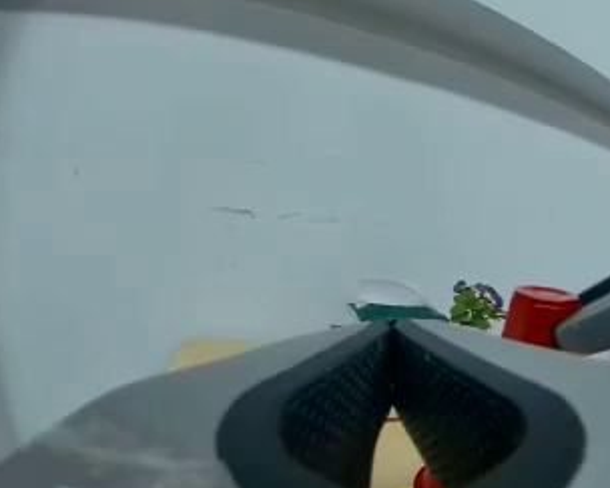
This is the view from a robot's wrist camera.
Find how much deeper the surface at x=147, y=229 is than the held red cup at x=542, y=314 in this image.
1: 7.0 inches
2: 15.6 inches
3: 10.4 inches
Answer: 2: 15.6 inches
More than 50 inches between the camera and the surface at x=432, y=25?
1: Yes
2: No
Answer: 2: No
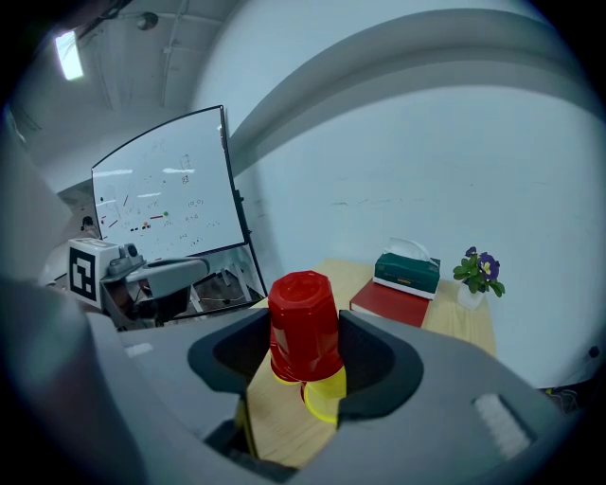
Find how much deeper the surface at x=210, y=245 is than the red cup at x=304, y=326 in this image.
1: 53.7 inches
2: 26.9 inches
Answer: 2: 26.9 inches
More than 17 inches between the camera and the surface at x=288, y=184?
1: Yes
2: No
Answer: 1: Yes
